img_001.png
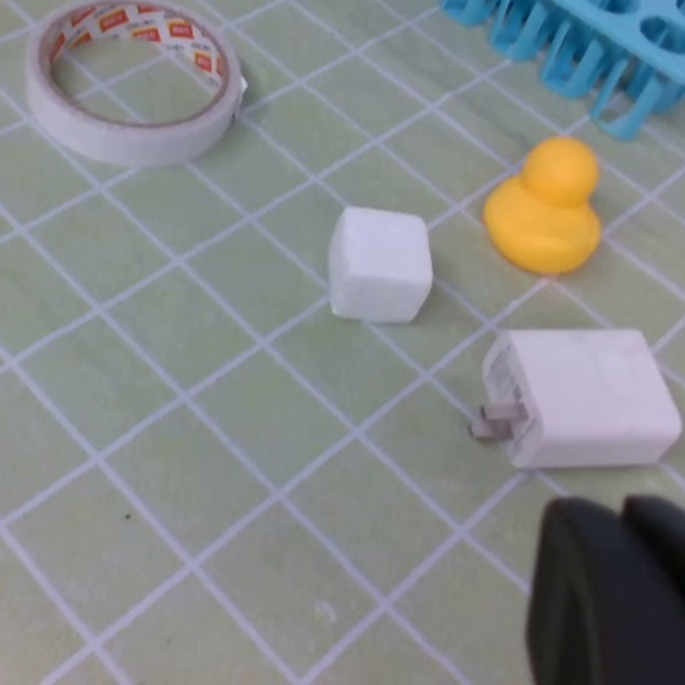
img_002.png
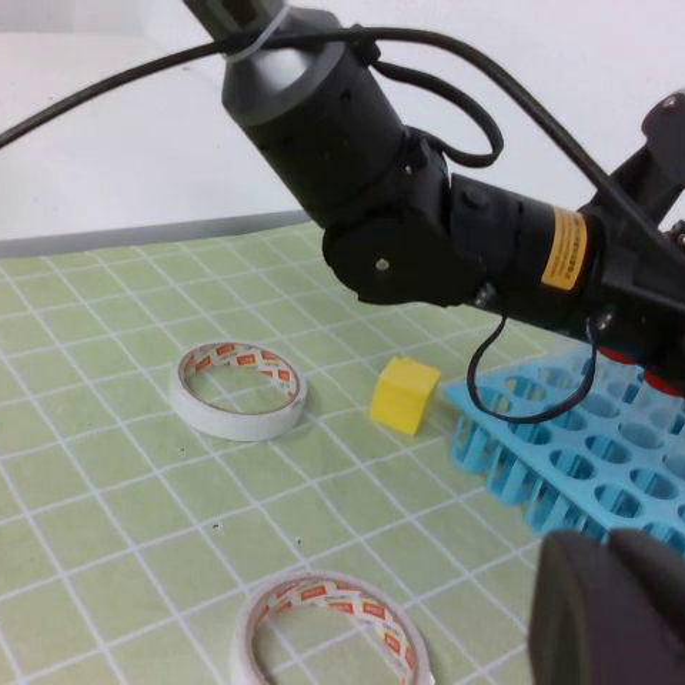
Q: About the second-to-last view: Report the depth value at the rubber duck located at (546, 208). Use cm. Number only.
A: 43.5
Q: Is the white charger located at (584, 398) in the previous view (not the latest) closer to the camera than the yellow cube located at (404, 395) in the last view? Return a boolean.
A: true
